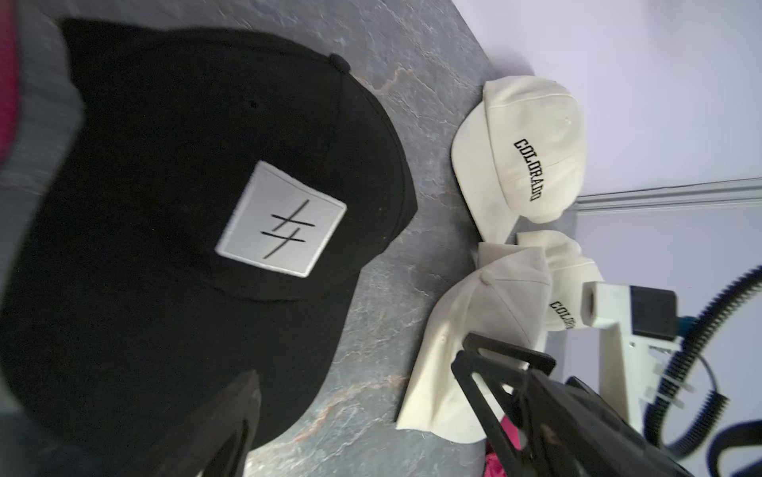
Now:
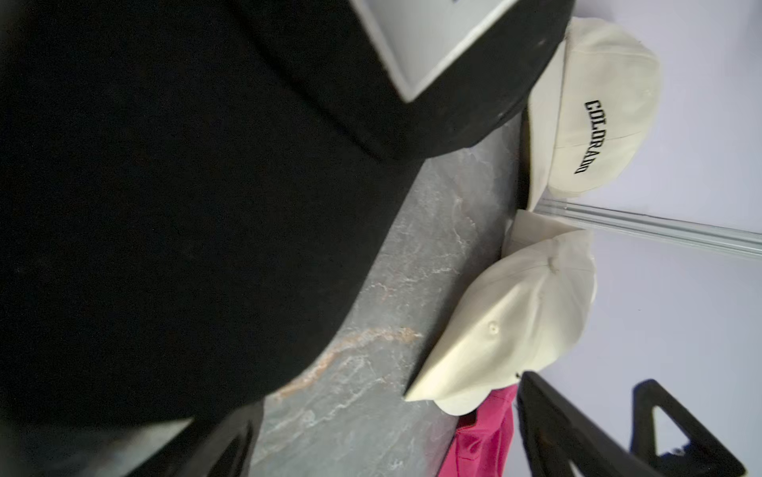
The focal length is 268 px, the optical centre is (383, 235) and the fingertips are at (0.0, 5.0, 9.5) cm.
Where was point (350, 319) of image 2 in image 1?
[333, 382]
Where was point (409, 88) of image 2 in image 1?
[302, 272]
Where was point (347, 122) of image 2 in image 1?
[276, 295]
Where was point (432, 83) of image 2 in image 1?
[315, 265]
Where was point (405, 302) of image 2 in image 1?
[382, 357]
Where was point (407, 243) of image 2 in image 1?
[369, 316]
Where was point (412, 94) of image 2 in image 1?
[305, 270]
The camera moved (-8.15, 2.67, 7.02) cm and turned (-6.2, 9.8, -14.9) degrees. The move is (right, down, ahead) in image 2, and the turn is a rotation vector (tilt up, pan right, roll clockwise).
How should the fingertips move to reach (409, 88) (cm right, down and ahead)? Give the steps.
Same point in image 1: (302, 272)
Lens distortion: small
Without the rotation = (302, 272) rotated by (6.2, -9.8, 14.9) degrees = (246, 215)
Parallax in x = 246 − 409 = -163 px
Pixels from centre = 246 − 383 = -137 px
Depth = (focal length × move right − pixels from centre × move ahead) ÷ parallax = (268 × (-8.15) − (-137) × 7.02) ÷ (-163) = (-2184.2 − (-961.74)) ÷ (-163) = -1222.46 ÷ (-163) = 7.5 cm
Right of the camera ≈ 0.7 cm
Down from the camera ≈ -3.8 cm
Offset = (right, down, depth) − fingertips = (0.7, -3.8, 7.5) − (0.0, 5.0, 9.5) = (0.7, -8.8, -2.0) cm
If I closed now, would that point be between the fingertips? no
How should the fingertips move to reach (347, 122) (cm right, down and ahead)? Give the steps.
Same point in image 1: (276, 295)
Lens distortion: small
Without the rotation = (276, 295) rotated by (6.2, -9.8, 14.9) degrees = (211, 232)
Parallax in x = 211 − 347 = -136 px
Pixels from centre = 211 − 383 = -172 px
Depth = (focal length × move right − pixels from centre × move ahead) ÷ parallax = (268 × (-8.15) − (-172) × 7.02) ÷ (-136) = (-2184.2 − (-1207.44)) ÷ (-136) = -976.76 ÷ (-136) = 7.2 cm
Right of the camera ≈ -1.0 cm
Down from the camera ≈ -2.8 cm
Offset = (right, down, depth) − fingertips = (-1.0, -2.8, 7.2) − (0.0, 5.0, 9.5) = (-1.0, -7.8, -2.3) cm
If I closed now, would that point be between the fingertips? no
